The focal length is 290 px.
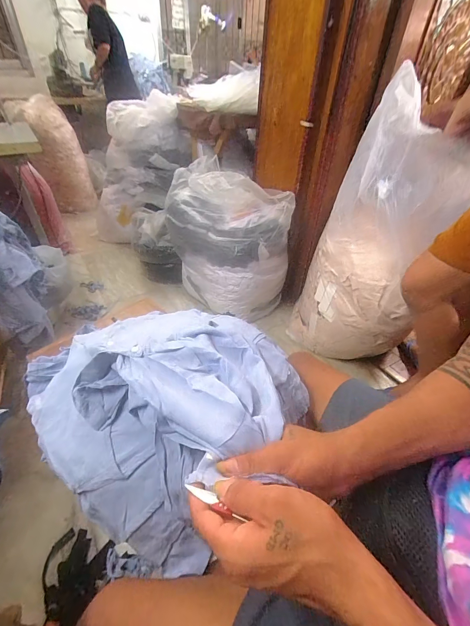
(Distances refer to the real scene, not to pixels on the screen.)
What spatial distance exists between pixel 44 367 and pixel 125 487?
1.042ft

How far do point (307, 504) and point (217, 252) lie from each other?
43.57 inches

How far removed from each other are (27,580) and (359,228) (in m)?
1.369

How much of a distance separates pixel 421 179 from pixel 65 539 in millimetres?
1296

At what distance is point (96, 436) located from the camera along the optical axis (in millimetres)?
424

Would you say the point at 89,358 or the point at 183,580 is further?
the point at 89,358

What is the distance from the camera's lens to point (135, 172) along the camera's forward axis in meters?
1.699

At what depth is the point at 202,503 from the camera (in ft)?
0.848

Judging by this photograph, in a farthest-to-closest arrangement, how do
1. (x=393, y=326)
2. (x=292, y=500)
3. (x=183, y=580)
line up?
(x=393, y=326)
(x=183, y=580)
(x=292, y=500)

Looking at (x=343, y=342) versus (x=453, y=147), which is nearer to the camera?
(x=453, y=147)

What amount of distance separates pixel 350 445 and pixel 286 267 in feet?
3.703

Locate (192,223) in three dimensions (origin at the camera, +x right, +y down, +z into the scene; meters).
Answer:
(-0.187, -0.393, 1.283)

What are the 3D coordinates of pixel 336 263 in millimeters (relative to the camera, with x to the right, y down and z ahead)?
(395, -191, 1128)

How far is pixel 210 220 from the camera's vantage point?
124.8 centimetres

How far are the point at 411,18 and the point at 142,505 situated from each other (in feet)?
5.010

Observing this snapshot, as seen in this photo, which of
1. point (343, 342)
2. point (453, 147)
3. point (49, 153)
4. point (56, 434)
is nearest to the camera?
point (56, 434)

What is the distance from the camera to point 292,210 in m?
1.213

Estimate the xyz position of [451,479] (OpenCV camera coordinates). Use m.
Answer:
(0.226, 0.174, 0.304)

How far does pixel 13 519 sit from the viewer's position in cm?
79.1

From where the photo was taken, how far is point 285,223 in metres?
1.210

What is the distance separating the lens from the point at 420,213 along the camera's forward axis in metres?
0.808

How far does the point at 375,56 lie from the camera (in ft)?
3.151

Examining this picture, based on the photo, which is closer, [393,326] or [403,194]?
[403,194]
